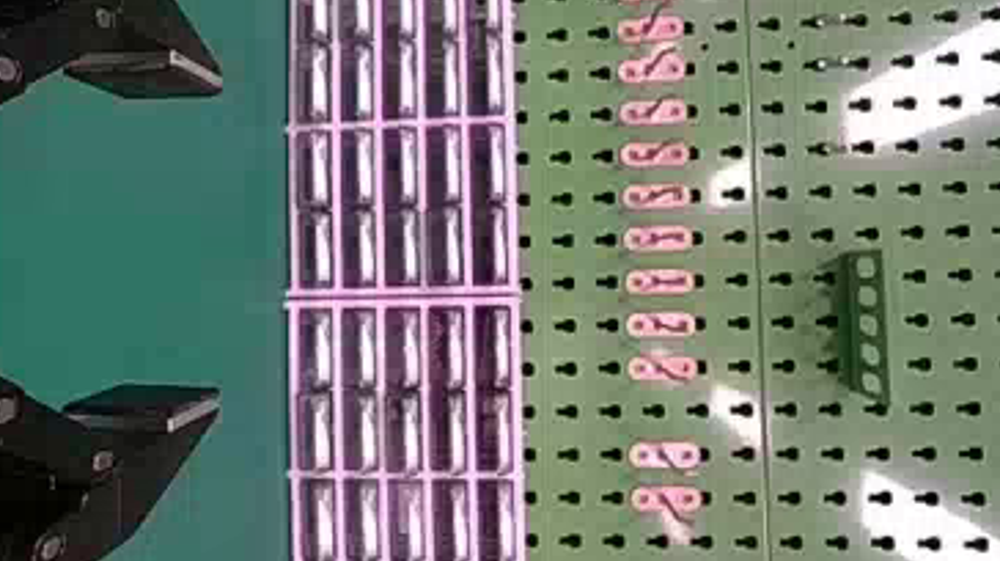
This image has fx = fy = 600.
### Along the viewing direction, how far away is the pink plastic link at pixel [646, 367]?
68.6 cm.

